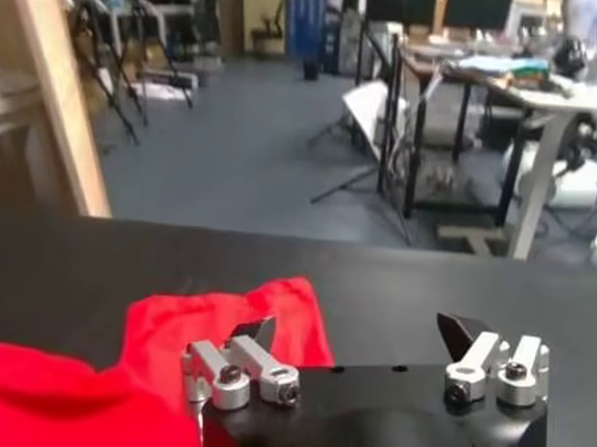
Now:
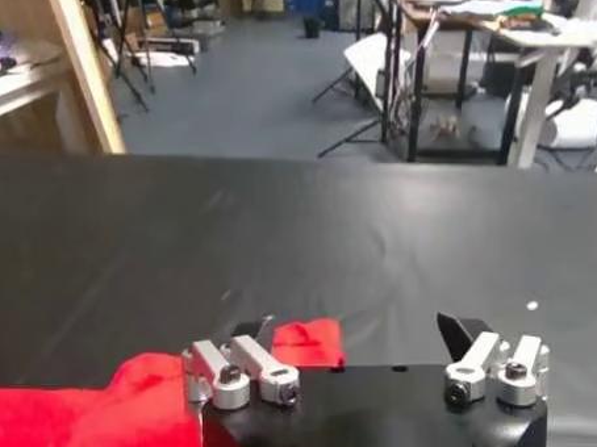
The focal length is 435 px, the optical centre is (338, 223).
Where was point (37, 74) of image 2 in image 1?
[6, 105]
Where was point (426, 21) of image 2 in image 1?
[429, 74]
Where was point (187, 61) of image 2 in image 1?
[184, 95]
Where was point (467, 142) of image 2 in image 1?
[464, 195]
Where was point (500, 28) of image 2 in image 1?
[508, 86]
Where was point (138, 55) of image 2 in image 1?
[134, 86]
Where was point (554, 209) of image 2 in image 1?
out of view
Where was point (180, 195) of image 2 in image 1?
[135, 284]
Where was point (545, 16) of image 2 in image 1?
[552, 77]
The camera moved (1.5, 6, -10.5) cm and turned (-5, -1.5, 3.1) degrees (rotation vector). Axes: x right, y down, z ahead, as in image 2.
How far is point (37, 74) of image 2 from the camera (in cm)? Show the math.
Match in image 1: (6, 105)
Lens distortion: small
Without the rotation = (6, 105) rotated by (5, 1.5, -3.1) degrees = (9, 84)
Shift in x = 9 - 37 = -28 px
Pixels from centre = 9 - 338 = -329 px
Depth = (focal length × move right - pixels from centre × move ahead) / shift = (435 × 1.5 - (-329) × (-10.5)) / (-28) = (652.5 - 3454.5) / (-28) = -2802 / (-28) = 100.1 cm
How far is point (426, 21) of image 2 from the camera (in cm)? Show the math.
Match in image 1: (429, 74)
Lens distortion: small
Without the rotation = (429, 74) rotated by (5, 1.5, -3.1) degrees = (435, 24)
Shift in x = 435 - 426 = 9 px, too small to triangulate
Depth by eye ≈ 189.3 cm
